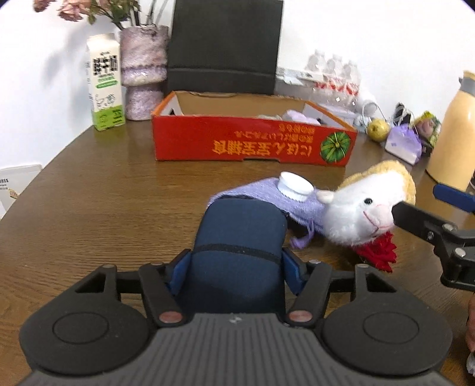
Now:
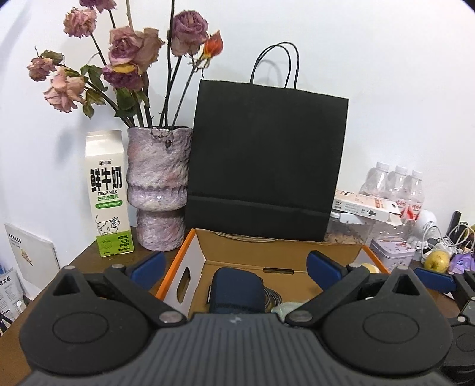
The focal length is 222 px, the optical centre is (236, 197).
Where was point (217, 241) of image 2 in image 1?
[191, 98]
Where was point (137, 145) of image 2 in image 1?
[129, 39]
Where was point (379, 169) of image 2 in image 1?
[317, 54]
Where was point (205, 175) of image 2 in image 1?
[181, 53]
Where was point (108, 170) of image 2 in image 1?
[107, 58]
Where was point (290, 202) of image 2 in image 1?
[244, 67]
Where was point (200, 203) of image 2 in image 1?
[178, 73]
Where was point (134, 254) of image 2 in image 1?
[124, 125]
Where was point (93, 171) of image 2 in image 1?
[95, 60]
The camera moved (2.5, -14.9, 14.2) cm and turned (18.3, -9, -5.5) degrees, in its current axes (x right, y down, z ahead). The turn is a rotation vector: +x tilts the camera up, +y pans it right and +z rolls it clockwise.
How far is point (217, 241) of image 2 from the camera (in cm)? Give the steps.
Same point in image 1: (191, 98)
Lens distortion: too large to triangulate
Depth by eye ~ 38.6 cm
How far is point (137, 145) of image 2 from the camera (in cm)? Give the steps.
Same point in image 1: (129, 39)
Lens distortion: too large to triangulate
Depth by eye ~ 34.3 cm
